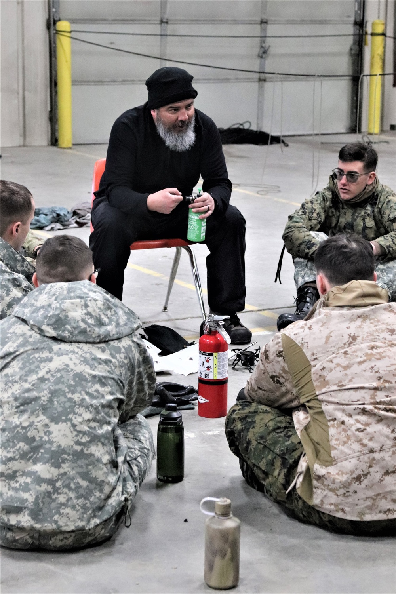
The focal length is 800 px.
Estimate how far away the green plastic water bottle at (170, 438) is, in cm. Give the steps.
Edges: (170, 403), (170, 482)
Real size ≈ 29.0 cm
Size in the image = 482 − 403 = 79 px
Depth = focal length × real size / size in the image = 800 × 29.0 / 79 = 293.7 cm
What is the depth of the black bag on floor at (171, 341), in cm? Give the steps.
Edges: (143, 328), (192, 344)
Real size ≈ 28.1 cm
Size in the image = √((192 − 143)² + (344 − 328)²) = 52 px
Depth = focal length × real size / size in the image = 800 × 28.1 / 52 = 432.3 cm
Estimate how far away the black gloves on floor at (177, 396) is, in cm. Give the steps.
Edges: (153, 395), (197, 395)
Real size ≈ 20.6 cm
Size in the image = 197 − 153 = 44 px
Depth = focal length × real size / size in the image = 800 × 20.6 / 44 = 374.5 cm
